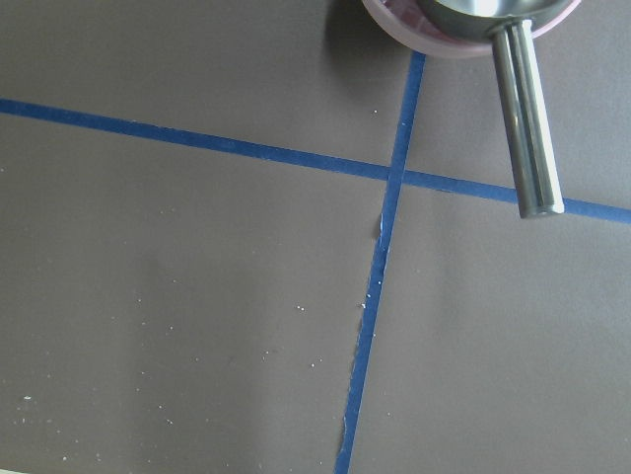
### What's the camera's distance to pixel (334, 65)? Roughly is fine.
Pixel (334, 65) sits about 32cm away.

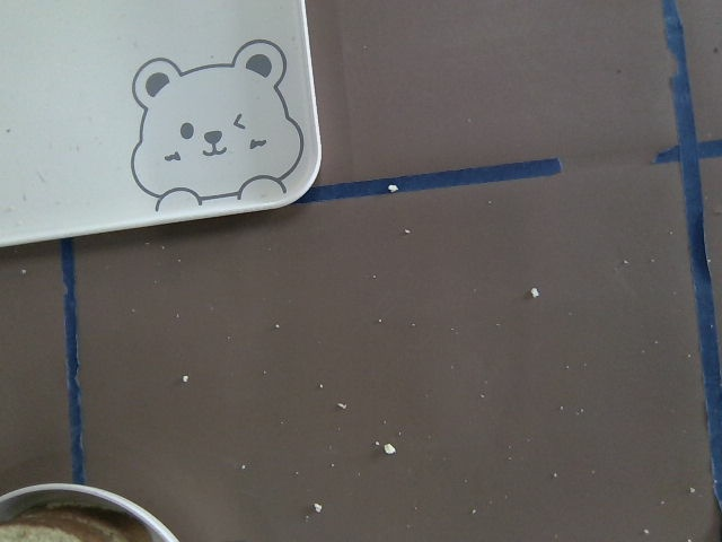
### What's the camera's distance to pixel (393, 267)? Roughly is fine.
Pixel (393, 267) sits about 32cm away.

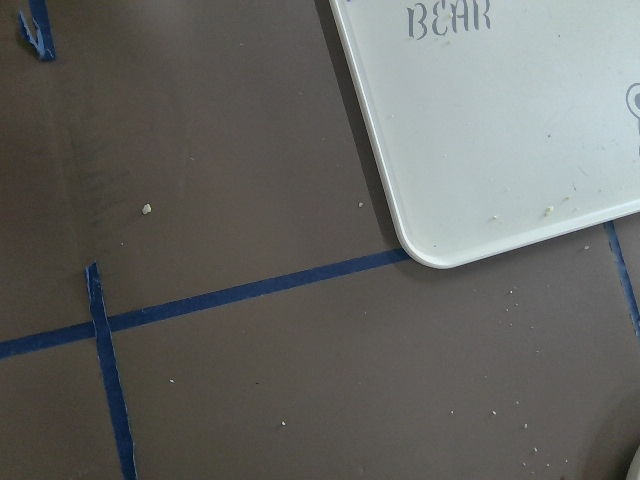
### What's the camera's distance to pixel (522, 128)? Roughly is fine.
Pixel (522, 128) sits about 38cm away.

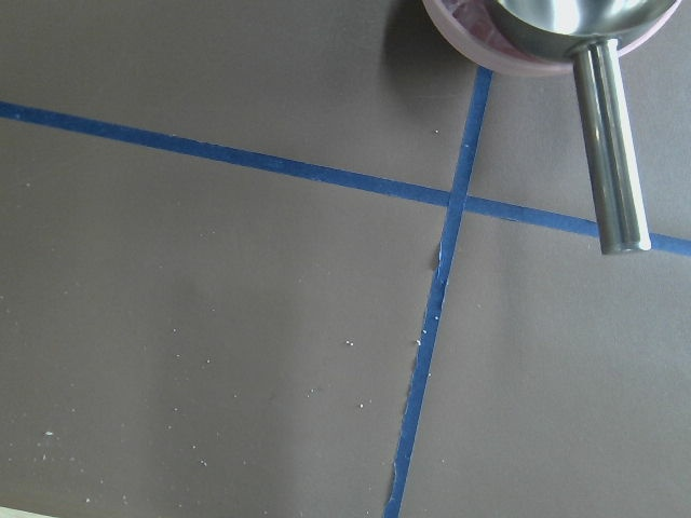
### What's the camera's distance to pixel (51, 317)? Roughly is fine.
Pixel (51, 317) sits about 33cm away.

